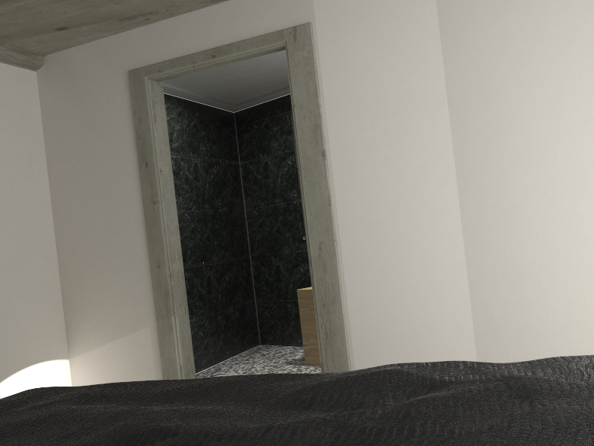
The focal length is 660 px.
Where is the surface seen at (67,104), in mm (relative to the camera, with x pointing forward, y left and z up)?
(5160, 1653, 871)

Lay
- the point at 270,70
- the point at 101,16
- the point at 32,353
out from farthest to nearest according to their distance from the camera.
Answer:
the point at 270,70 → the point at 32,353 → the point at 101,16

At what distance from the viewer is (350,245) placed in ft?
12.9

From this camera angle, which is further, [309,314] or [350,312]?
[309,314]

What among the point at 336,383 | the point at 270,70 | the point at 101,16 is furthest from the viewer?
the point at 270,70

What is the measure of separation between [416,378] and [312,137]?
2324mm

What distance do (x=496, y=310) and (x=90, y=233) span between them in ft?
9.96

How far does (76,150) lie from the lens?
202 inches

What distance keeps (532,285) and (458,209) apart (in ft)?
1.96

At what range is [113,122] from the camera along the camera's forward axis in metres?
4.91

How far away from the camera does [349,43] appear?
390 cm

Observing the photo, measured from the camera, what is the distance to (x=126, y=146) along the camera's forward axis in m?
4.86

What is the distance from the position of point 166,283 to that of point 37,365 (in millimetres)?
1143

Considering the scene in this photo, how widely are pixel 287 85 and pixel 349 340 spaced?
12.4ft

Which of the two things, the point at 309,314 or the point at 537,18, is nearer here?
the point at 537,18

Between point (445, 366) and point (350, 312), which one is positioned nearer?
point (445, 366)

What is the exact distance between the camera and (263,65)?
6127 mm

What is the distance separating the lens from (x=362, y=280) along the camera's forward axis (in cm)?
391

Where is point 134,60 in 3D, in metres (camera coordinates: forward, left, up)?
(4.78, 1.10, 1.12)

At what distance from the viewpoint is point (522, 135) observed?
3446 mm

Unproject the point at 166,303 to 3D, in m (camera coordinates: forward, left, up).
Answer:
(4.71, 0.88, -0.55)

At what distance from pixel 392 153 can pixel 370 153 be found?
134 mm

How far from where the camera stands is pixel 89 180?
5.08 meters
